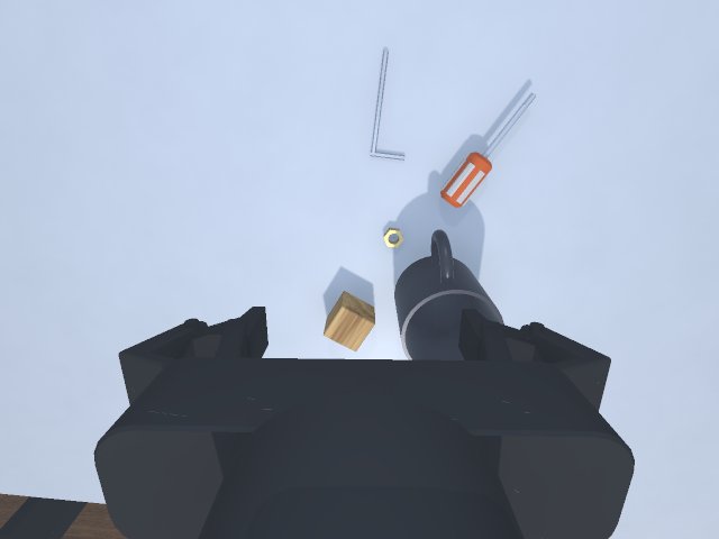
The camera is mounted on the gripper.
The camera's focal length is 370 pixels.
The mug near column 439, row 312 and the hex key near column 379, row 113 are 7.7 inches apart.
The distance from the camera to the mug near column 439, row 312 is 14.7 inches.
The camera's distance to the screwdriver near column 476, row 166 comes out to 12.0 inches.
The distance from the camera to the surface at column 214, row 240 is 14.0 inches.
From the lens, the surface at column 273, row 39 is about 11.6 inches away.
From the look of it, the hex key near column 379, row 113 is 12.2 inches from the camera.
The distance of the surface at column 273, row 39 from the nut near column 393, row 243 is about 7.6 inches.
